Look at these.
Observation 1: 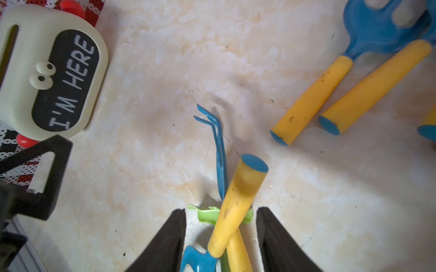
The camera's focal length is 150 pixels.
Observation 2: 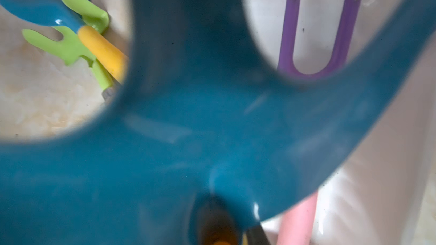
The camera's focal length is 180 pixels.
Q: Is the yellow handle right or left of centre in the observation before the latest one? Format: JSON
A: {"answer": "right"}
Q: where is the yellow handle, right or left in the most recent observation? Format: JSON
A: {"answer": "left"}
